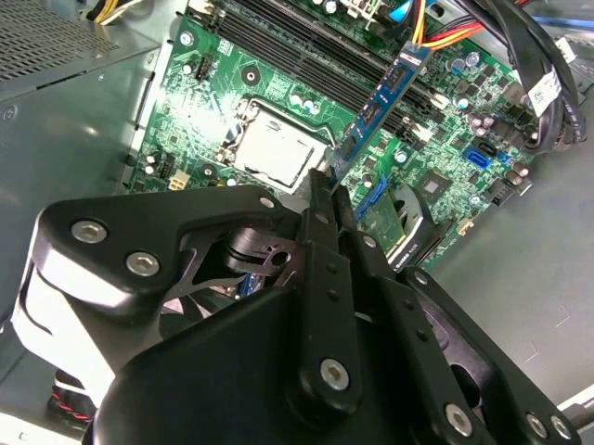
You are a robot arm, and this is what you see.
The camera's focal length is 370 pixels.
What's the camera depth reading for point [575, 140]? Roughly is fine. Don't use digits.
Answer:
Twenty centimetres.
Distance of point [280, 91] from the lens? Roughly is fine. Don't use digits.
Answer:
Twenty-four centimetres.
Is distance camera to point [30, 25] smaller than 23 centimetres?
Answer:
Yes.
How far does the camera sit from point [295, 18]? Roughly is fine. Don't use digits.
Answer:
Twenty centimetres.
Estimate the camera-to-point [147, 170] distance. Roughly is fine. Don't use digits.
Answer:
Twenty-seven centimetres.
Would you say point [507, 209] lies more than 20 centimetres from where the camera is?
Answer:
Yes.
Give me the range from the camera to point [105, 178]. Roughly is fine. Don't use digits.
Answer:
Twenty-five centimetres.
